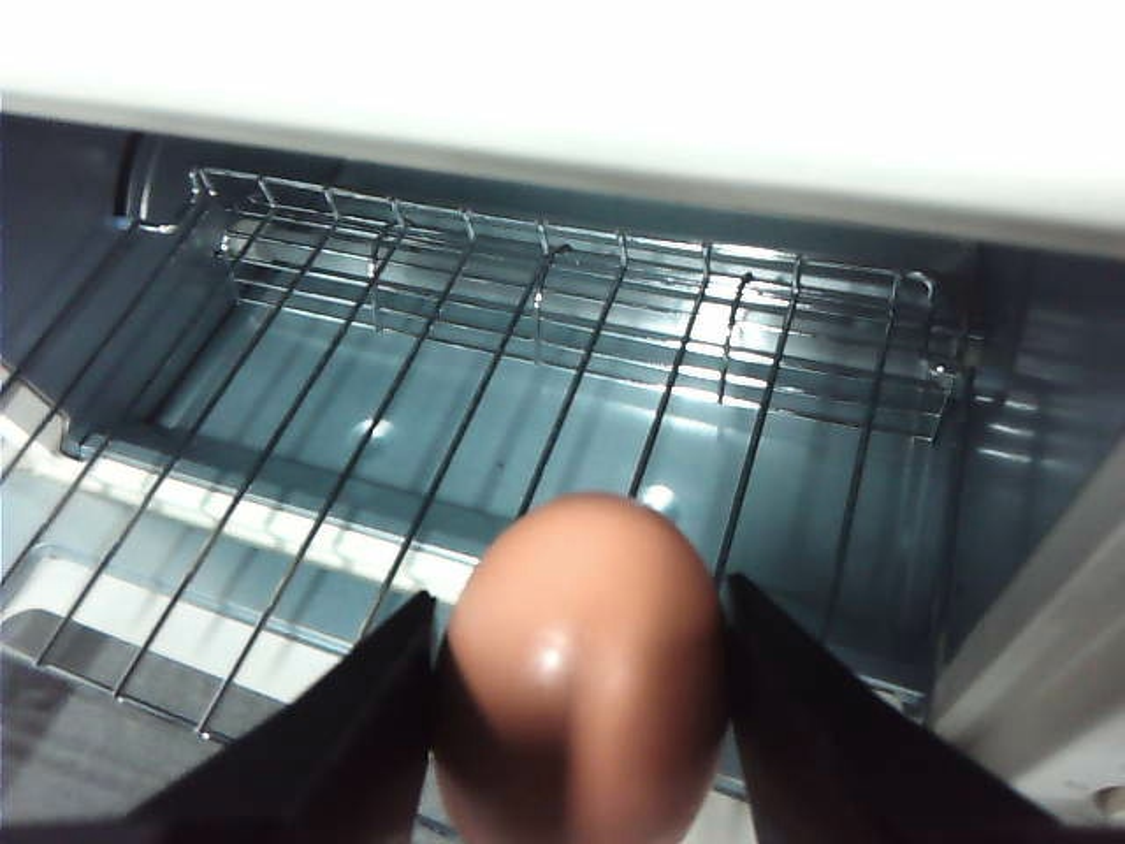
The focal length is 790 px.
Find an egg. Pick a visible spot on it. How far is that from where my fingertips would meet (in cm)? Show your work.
Where the fingertips would meet: pixel (582, 609), depth ~ 12.3 cm
Egg: pixel (584, 698), depth ~ 9.8 cm
Forward = object depth - fingertip depth = 9.8 - 12.3 = -2.5 cm
Right of the fingertips ~ 0.0 cm
Down from the fingertips ~ 0.5 cm
Total distance = sqrt(forward**2 + right**2 + down**2) = sqrt((-2.5)**2 + 0.0**2 + 0.5**2) = 2.5 cm
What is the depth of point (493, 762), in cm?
10.1
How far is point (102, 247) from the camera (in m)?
0.259
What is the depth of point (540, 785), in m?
0.098
